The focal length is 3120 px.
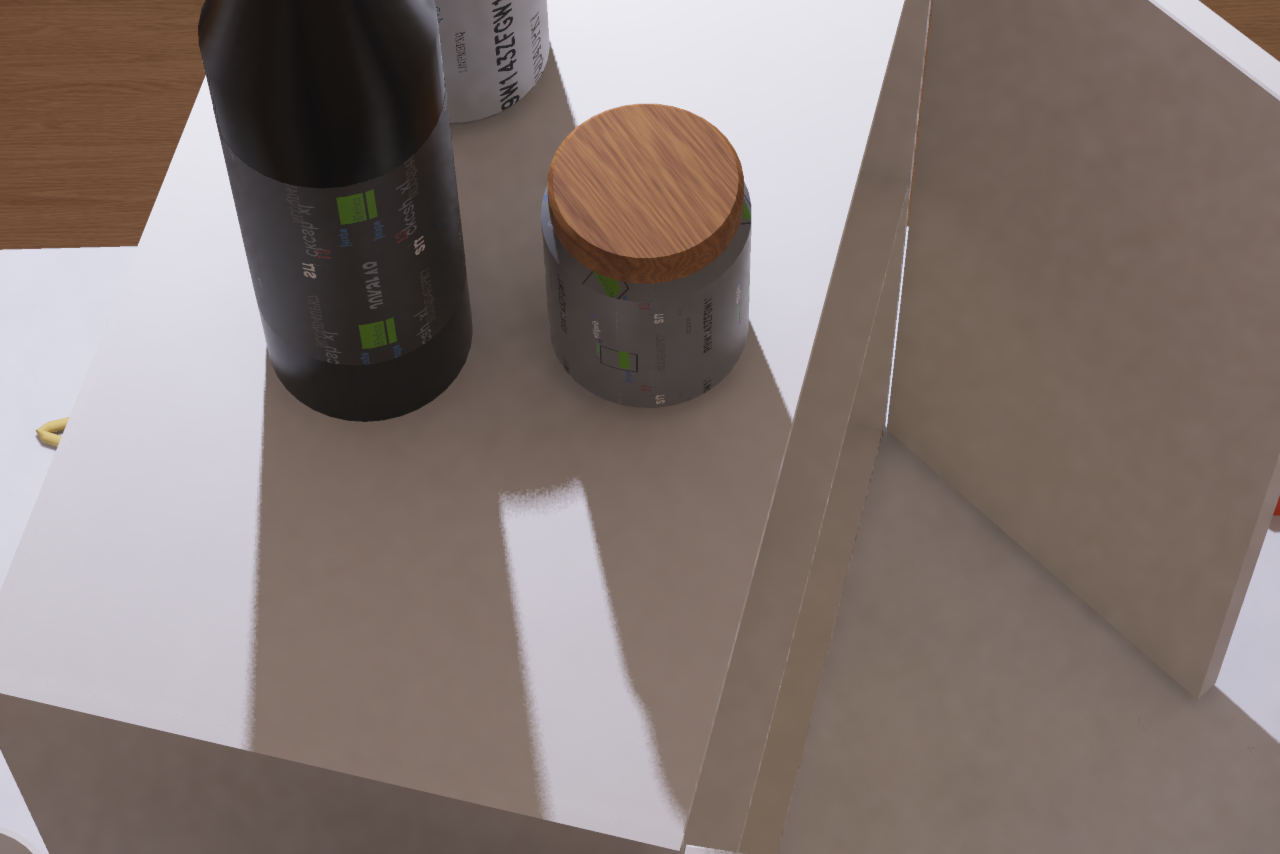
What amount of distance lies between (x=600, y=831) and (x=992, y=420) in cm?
56.8

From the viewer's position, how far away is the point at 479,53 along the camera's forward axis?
1158mm

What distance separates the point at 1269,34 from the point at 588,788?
6.618 feet

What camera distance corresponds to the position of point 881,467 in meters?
1.665

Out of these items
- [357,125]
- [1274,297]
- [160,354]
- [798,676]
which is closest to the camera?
[357,125]

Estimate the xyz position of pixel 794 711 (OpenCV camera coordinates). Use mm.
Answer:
(79, 145, 1588)

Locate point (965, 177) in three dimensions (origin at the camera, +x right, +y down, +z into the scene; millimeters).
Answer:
(149, -114, 1429)

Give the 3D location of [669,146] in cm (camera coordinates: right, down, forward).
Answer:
(1.0, -9.6, 107.3)

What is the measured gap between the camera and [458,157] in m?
1.191

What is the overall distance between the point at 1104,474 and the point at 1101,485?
0.037 feet

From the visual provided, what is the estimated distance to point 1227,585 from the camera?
1.487 metres

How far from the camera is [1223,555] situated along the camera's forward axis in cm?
147.1

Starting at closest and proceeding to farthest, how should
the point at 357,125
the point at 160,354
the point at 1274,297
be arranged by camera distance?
the point at 357,125
the point at 160,354
the point at 1274,297

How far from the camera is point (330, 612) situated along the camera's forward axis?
1.095 meters

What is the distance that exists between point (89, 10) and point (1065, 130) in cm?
178.5

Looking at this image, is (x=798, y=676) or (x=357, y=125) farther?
(x=798, y=676)

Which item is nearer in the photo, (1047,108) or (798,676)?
(1047,108)

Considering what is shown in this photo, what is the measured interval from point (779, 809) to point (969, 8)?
0.441 m

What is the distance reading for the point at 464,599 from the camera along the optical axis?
1096 millimetres

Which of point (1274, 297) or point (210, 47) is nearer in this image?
point (210, 47)

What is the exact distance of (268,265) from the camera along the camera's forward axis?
3.477 ft

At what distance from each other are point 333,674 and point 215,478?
0.091 metres

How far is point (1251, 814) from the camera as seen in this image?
5.129ft
